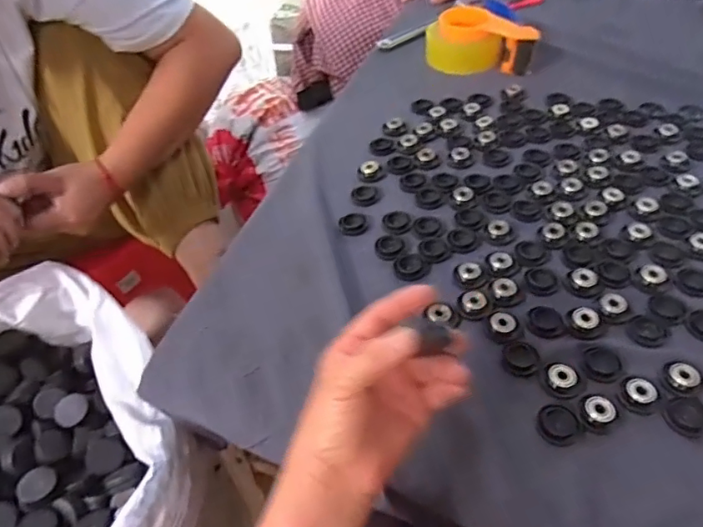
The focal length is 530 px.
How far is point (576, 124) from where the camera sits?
0.678 m

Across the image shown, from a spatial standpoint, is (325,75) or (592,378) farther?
(325,75)

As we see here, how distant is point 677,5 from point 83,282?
96.0 centimetres

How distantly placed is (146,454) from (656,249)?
0.517 metres

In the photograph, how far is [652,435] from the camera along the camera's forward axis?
1.329 ft

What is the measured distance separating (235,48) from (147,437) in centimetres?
47.4

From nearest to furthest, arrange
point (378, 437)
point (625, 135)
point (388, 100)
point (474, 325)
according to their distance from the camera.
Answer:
point (378, 437), point (474, 325), point (625, 135), point (388, 100)

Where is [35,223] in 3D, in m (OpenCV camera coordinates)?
(-0.325, -0.042, 0.541)

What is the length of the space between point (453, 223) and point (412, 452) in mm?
264

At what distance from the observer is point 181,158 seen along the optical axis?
0.675 m

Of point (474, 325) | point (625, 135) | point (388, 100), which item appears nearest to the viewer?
point (474, 325)

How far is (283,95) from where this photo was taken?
1.090m

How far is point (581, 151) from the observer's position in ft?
2.102

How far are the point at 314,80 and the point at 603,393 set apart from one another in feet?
2.813

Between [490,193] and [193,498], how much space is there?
45.1 centimetres

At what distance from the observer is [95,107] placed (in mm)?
617

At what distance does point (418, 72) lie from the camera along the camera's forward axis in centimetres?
82.0

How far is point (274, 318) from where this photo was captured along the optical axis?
50.3 cm

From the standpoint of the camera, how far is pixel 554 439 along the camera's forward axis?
0.406 meters

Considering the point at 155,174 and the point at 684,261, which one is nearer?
the point at 684,261

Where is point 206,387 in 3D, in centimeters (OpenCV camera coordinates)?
(-12.8, 10.9, 46.5)

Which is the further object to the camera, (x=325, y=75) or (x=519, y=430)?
(x=325, y=75)

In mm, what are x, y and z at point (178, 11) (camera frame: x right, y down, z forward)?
(-199, -290, 604)
